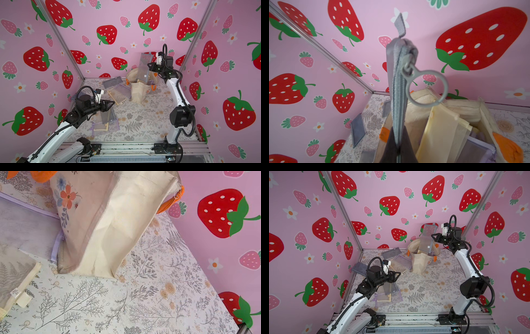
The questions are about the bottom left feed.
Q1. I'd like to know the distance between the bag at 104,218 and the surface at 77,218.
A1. 6.1 cm

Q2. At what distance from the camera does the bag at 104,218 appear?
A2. 32.2 cm

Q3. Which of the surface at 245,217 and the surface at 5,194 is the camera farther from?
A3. the surface at 245,217

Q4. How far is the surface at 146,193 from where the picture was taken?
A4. 32.0 cm

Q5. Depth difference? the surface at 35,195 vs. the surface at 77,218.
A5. 11.0 cm

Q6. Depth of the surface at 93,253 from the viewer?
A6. 37.2 cm

